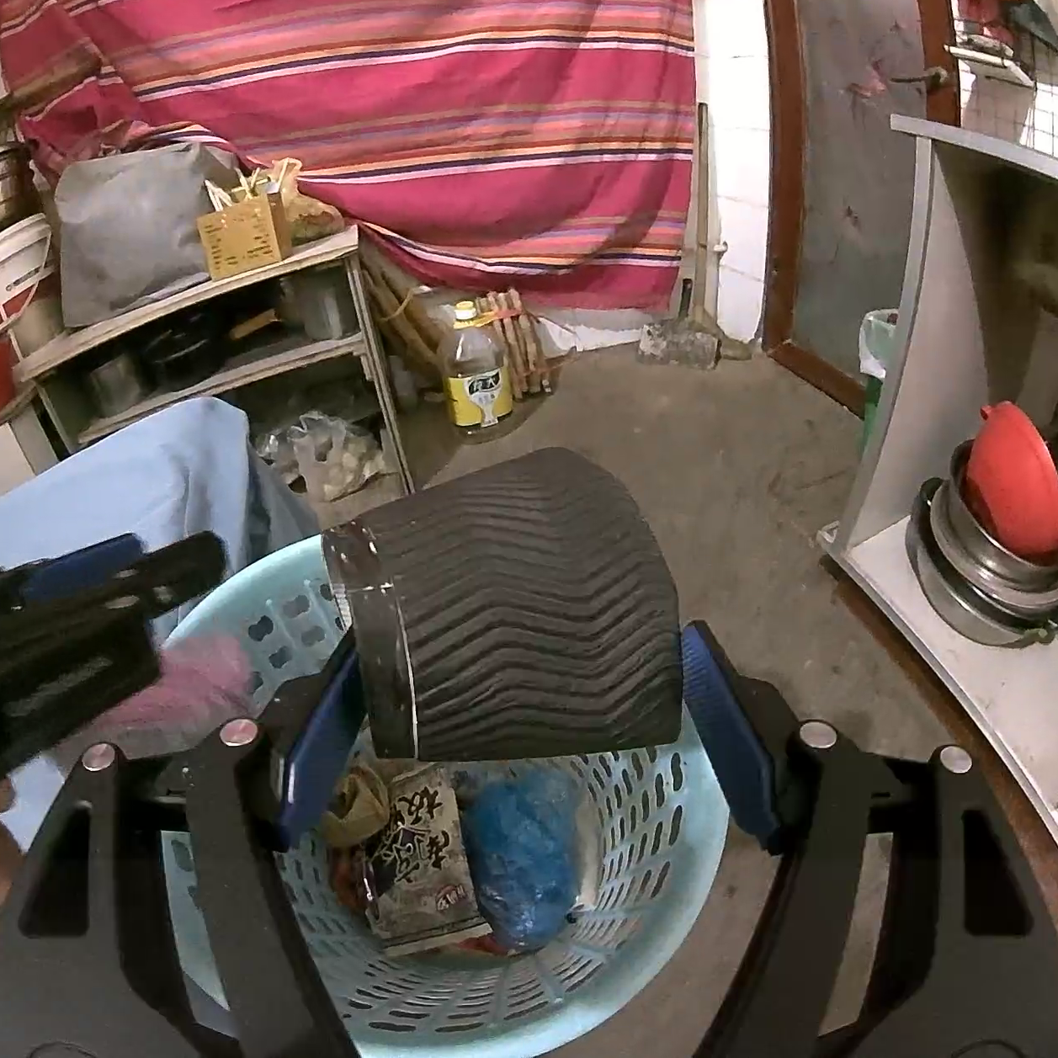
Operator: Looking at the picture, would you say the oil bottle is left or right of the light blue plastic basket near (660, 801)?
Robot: Left
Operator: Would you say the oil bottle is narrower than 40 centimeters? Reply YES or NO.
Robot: YES
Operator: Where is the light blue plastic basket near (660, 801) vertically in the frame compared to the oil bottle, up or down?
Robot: Down
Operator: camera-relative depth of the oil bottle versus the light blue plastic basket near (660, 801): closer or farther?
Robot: Farther
